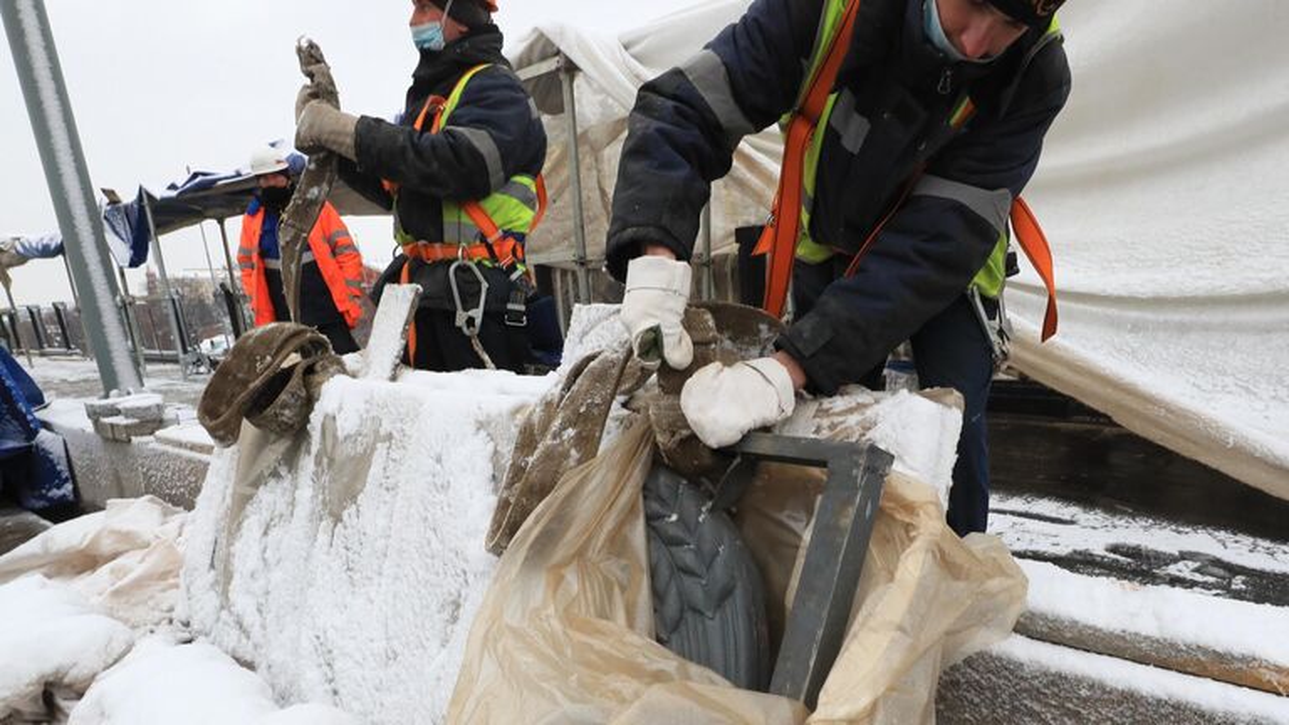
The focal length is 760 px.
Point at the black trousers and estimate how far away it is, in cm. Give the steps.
Location: (937, 366)
Edge pixels: (840, 255), (987, 524)
Apparent span = sqrt((987 - 840)^2 + (524 - 255)^2) = 307 px
Actual span: about 65.1 cm
Distance = focal length * actual span / apparent span = 760 * 65.1 / 307 = 161.2 cm
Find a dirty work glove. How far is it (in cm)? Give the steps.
Location: (735, 400)
Edge pixels: (685, 415), (791, 383)
Apparent span = sqrt((791 - 685)^2 + (415 - 383)^2) = 111 px
Actual span: about 17.7 cm
Distance = focal length * actual span / apparent span = 760 * 17.7 / 111 = 121.2 cm
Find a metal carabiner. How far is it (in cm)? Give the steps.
Location: (992, 328)
Edge pixels: (974, 286), (1006, 361)
Apparent span = sqrt((1006 - 974)^2 + (361 - 286)^2) = 82 px
Actual span: about 17.8 cm
Distance = focal length * actual span / apparent span = 760 * 17.8 / 82 = 165.0 cm
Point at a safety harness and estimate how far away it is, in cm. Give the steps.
Location: (470, 252)
Edge pixels: (457, 81), (490, 366)
Apparent span = sqrt((490 - 457)^2 + (366 - 81)^2) = 287 px
Actual span: about 87.0 cm
Distance = focal length * actual span / apparent span = 760 * 87.0 / 287 = 230.4 cm
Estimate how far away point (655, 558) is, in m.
1.216
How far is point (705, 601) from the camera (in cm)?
115.9
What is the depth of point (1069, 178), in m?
2.725
